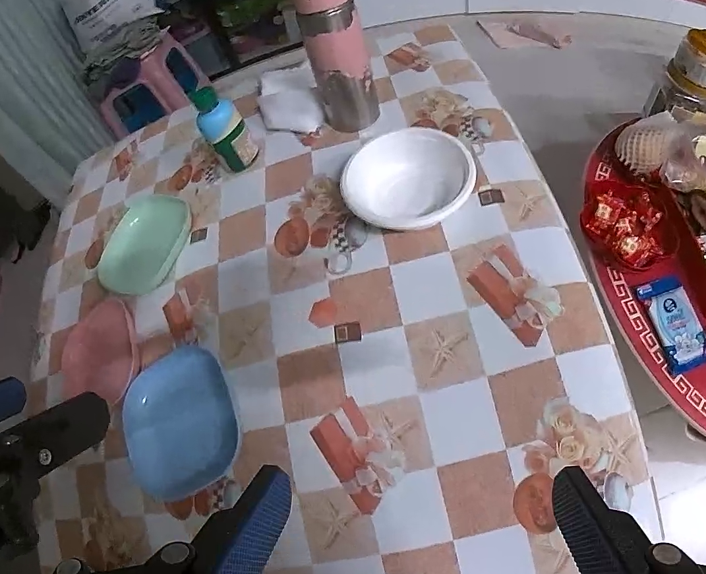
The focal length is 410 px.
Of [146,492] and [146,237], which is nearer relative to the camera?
[146,492]

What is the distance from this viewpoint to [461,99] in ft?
1.571

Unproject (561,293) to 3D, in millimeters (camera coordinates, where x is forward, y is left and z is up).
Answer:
(335, -188, -1)

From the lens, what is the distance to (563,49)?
4.381ft

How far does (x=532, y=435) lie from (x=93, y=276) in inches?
23.16

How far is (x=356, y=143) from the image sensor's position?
48.7 cm

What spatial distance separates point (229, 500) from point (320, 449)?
105 millimetres

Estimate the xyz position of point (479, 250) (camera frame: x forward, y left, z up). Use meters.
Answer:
(0.377, -0.120, 0.037)

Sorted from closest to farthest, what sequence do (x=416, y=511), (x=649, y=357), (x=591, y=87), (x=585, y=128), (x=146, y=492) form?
(x=416, y=511) → (x=146, y=492) → (x=649, y=357) → (x=585, y=128) → (x=591, y=87)

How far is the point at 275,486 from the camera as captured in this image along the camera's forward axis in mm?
99

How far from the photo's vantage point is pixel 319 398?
0.354 meters

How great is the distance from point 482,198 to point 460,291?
10.7 centimetres

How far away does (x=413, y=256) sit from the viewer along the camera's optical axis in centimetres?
39.5

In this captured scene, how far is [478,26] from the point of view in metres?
1.488

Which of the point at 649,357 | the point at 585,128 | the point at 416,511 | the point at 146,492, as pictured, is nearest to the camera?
the point at 416,511

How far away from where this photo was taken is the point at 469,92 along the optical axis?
484mm

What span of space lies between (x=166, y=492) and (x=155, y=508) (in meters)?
0.035

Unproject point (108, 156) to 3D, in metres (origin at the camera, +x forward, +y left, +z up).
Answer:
(0.640, 0.464, 0.263)

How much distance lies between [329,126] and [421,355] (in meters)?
0.333

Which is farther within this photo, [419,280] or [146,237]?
[146,237]

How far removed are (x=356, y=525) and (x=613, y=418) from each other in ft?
0.784

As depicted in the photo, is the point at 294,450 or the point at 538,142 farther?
the point at 538,142

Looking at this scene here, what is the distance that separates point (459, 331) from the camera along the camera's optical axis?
350mm
